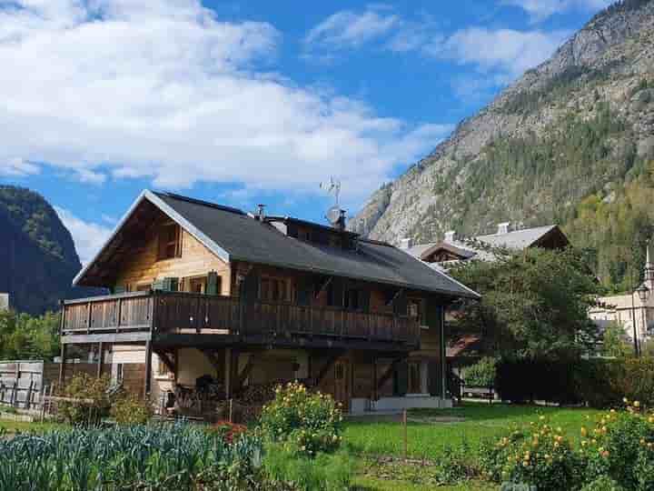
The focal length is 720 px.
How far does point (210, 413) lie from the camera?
872 inches

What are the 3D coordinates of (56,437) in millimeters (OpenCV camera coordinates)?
(-3776, 2684, 10117)

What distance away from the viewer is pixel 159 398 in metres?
25.0

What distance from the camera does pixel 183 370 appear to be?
26156mm

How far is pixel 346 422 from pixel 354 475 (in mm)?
12099

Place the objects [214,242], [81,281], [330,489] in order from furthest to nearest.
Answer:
[81,281] → [214,242] → [330,489]

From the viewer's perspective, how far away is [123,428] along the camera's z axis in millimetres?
11633

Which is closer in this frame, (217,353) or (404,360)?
(217,353)

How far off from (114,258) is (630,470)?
959 inches

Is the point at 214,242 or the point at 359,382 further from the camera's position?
the point at 359,382

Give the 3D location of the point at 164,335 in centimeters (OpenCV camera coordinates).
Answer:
(-474, 262, 2117)

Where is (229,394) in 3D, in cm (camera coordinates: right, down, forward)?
(-313, 476, 2320)

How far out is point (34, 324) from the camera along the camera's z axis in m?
57.1

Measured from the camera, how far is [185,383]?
26016mm

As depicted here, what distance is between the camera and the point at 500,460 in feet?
37.8

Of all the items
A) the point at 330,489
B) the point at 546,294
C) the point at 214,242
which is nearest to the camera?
the point at 330,489

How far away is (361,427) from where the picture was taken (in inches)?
846

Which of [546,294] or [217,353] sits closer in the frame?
[217,353]

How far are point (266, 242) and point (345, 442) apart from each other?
1362 centimetres

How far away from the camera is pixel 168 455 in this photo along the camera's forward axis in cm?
962

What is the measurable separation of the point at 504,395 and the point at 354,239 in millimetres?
12687

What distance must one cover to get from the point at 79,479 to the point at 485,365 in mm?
38863

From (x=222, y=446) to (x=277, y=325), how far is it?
13738 mm
